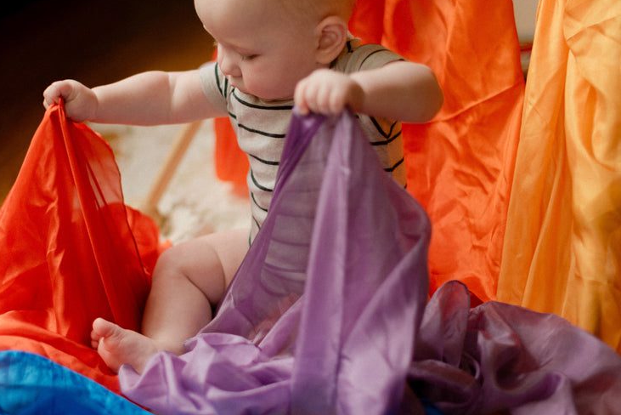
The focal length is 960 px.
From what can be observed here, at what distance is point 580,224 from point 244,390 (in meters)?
0.31

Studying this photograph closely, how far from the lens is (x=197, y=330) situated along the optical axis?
0.92 metres

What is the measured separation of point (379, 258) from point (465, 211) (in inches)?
13.4

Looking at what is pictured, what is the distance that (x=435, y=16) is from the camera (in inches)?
41.2

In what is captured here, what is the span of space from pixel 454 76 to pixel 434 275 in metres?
0.21

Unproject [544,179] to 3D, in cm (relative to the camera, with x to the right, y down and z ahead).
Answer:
(22, -3, 89)

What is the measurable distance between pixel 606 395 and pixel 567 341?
5 centimetres

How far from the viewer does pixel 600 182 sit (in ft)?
2.64

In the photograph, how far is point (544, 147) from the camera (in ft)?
2.90

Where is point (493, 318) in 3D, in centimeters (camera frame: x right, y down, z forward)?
(16, 10, 84)

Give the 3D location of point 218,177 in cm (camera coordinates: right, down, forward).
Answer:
(-12, -4, 126)

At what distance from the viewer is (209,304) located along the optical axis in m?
0.96

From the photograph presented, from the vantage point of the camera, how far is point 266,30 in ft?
2.61

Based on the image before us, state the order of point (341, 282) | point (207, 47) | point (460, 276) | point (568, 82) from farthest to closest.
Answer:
point (207, 47), point (460, 276), point (568, 82), point (341, 282)

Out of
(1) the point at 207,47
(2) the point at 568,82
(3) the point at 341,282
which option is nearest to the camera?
(3) the point at 341,282

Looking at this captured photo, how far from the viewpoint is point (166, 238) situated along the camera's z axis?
1183 mm

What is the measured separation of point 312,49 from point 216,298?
0.94 ft

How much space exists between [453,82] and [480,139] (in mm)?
67

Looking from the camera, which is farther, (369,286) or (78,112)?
(78,112)

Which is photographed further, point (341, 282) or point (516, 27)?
point (516, 27)

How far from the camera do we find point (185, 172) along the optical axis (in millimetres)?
1321

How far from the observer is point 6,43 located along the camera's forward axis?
1.88 meters

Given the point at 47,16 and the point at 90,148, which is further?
the point at 47,16
